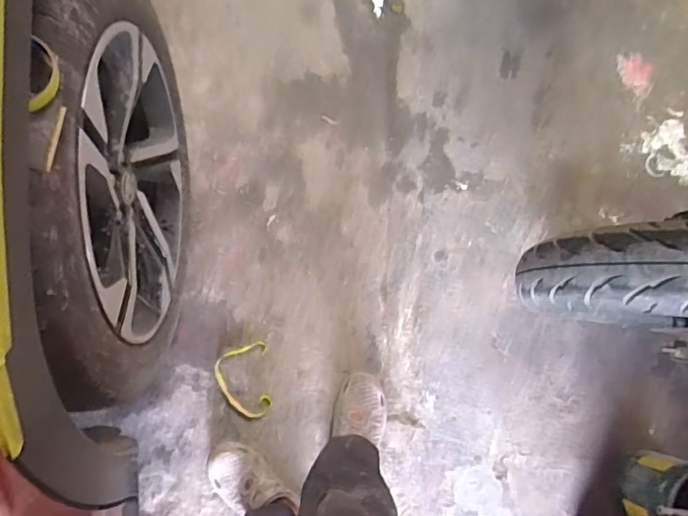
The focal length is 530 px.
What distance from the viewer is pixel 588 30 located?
126.9cm

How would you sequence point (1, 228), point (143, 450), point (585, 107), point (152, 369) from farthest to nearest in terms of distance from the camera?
1. point (585, 107)
2. point (143, 450)
3. point (152, 369)
4. point (1, 228)

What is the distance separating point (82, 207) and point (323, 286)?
26.10 inches

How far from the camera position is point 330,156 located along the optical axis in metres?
1.264

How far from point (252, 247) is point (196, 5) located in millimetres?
606

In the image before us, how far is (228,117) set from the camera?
1.253 m

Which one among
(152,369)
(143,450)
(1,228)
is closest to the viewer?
(1,228)

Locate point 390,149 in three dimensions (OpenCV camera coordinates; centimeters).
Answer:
(11.2, -26.0, 127.1)

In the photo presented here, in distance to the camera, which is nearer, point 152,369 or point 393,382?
point 152,369

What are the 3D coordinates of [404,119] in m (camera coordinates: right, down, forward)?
(0.145, -0.331, 1.269)

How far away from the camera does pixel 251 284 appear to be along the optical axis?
1220mm

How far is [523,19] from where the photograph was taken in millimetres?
1269

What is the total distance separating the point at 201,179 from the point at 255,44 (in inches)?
13.67

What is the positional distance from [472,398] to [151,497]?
0.738 metres

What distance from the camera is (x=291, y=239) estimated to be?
1.236 meters

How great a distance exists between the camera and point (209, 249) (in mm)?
1223

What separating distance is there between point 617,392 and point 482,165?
0.617m

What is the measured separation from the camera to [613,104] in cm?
127.7

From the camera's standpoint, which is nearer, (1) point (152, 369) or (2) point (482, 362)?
(1) point (152, 369)

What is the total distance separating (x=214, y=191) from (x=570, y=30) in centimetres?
92.7

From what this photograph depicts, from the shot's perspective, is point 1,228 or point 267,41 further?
point 267,41

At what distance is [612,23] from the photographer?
4.148 feet

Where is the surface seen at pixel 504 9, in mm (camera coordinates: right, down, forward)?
(380, -587, 1257)
